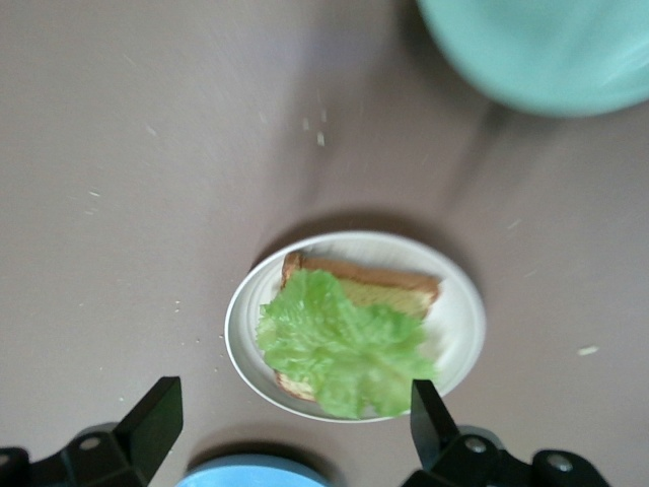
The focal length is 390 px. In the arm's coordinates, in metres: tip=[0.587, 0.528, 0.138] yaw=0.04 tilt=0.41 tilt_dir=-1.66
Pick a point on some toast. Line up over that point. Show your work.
Toast: at (411, 293)
Spot straight below the gripper: (319, 241)
Offset right in the image: about 0.067 m
Offset up in the image: about -0.042 m
Image right, in the arm's axes = (cos(yaw), sin(yaw)) = (cos(0.04), sin(0.04)) = (0.999, 0.040)
Image up, in the arm's axes = (-sin(yaw), cos(yaw)) = (-0.040, 0.999)
Move = offset right * image right + offset up * image up = 0.067 * (0.999, 0.040) + (-0.042) * (-0.040, 0.999) = (0.069, -0.039) m
New position = tip + move = (0.587, 0.528) + (0.069, -0.039) = (0.656, 0.489) m
Length of the move = sqrt(0.069^2 + (-0.039)^2) = 0.079 m
Lined up before moving (within 0.02 m)? 0.079 >= 0.02, so no
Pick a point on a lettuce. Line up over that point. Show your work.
Lettuce: at (359, 359)
Spot straight below the gripper: (319, 241)
Offset right in the image: about 0.029 m
Offset up in the image: about -0.089 m
Image right, in the arm's axes = (cos(yaw), sin(yaw)) = (cos(0.04), sin(0.04)) = (0.999, 0.040)
Image up, in the arm's axes = (-sin(yaw), cos(yaw)) = (-0.040, 0.999)
Move = offset right * image right + offset up * image up = 0.029 * (0.999, 0.040) + (-0.089) * (-0.040, 0.999) = (0.033, -0.088) m
New position = tip + move = (0.587, 0.528) + (0.033, -0.088) = (0.620, 0.440) m
Length of the move = sqrt(0.033^2 + (-0.088)^2) = 0.094 m
Lined up before moving (within 0.02 m)? 0.094 >= 0.02, so no
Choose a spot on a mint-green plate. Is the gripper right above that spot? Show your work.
Mint-green plate: at (562, 58)
Spot straight below the gripper: (319, 241)
Offset right in the image: about 0.137 m
Offset up in the image: about 0.116 m
Image right, in the arm's axes = (cos(yaw), sin(yaw)) = (cos(0.04), sin(0.04)) = (0.999, 0.040)
Image up, in the arm's axes = (-sin(yaw), cos(yaw)) = (-0.040, 0.999)
Move = offset right * image right + offset up * image up = 0.137 * (0.999, 0.040) + 0.116 * (-0.040, 0.999) = (0.132, 0.121) m
New position = tip + move = (0.587, 0.528) + (0.132, 0.121) = (0.719, 0.649) m
Length of the move = sqrt(0.132^2 + 0.121^2) = 0.179 m
Lined up (within 0.02 m)? 0.179 >= 0.02, so no
